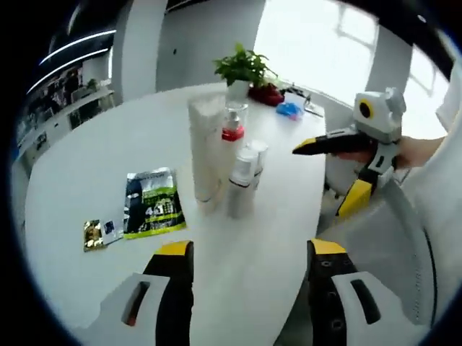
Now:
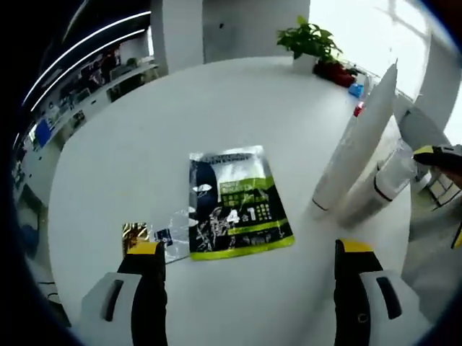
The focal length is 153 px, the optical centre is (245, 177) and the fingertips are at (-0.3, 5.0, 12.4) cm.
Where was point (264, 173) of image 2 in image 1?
[172, 184]
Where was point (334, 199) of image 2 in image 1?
[211, 194]
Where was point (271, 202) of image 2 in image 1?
[174, 202]
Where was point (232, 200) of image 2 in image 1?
[150, 202]
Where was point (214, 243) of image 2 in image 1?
[138, 228]
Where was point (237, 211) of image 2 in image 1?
[152, 208]
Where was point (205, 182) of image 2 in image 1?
[135, 192]
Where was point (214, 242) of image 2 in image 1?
[138, 227]
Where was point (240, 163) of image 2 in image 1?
[157, 178]
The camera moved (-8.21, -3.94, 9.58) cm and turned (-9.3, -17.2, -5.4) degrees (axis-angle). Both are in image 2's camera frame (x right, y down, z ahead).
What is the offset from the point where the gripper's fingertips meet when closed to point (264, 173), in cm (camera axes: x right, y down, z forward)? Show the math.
Same point in image 1: (172, 184)
Lens distortion: too large to triangulate
Depth by eye ≈ 21.7 cm
Right of the camera = (x - centre x) × depth / focal length = (264 - 245) × 21.7 / 153 = 2.7 cm
Down from the camera = (y - centre y) × depth / focal length = (173 - 177) × 21.7 / 153 = -0.6 cm
Offset = (right, down, depth) - fingertips = (2.7, -0.6, 21.7) - (-0.3, 5.0, 12.4) = (3.0, -5.6, 9.3) cm
Would the fingertips close on that exact spot? no
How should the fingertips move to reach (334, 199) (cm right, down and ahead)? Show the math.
Same point in image 1: (211, 194)
Lens distortion: too large to triangulate
Depth by eye ≈ 13.4 cm
Right of the camera ≈ 8.9 cm
Down from the camera ≈ 2.2 cm
Offset = (right, down, depth) - fingertips = (8.9, 2.2, 13.4) - (-0.3, 5.0, 12.4) = (9.2, -2.8, 1.0) cm
Would the fingertips close on that exact spot? no
